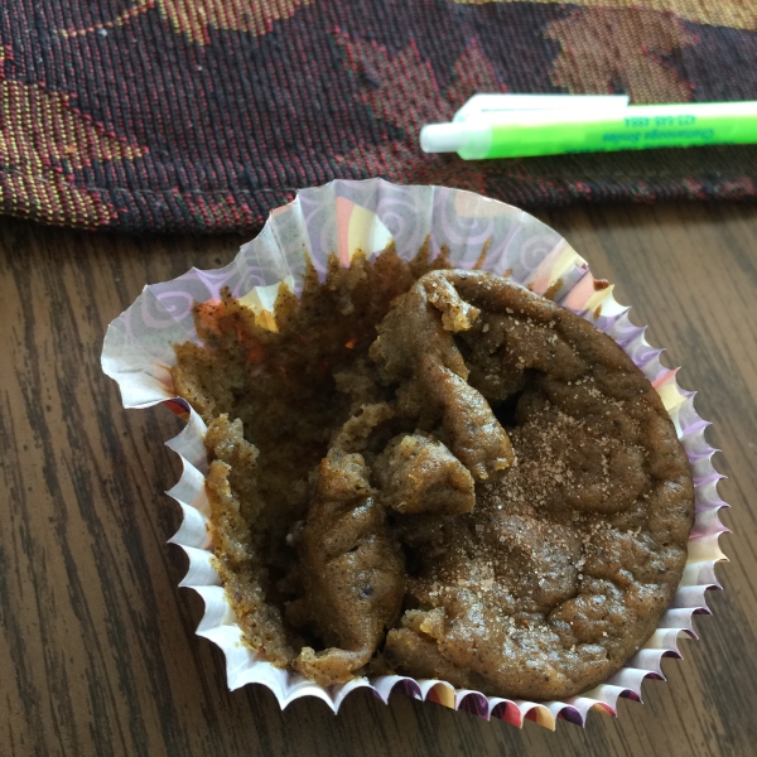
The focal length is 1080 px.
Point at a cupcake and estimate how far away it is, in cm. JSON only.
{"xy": [427, 458], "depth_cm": 11.9}
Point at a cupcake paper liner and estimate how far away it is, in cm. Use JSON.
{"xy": [466, 250], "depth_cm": 13.6}
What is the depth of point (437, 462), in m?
0.118
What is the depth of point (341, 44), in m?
0.160
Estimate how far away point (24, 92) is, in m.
0.144
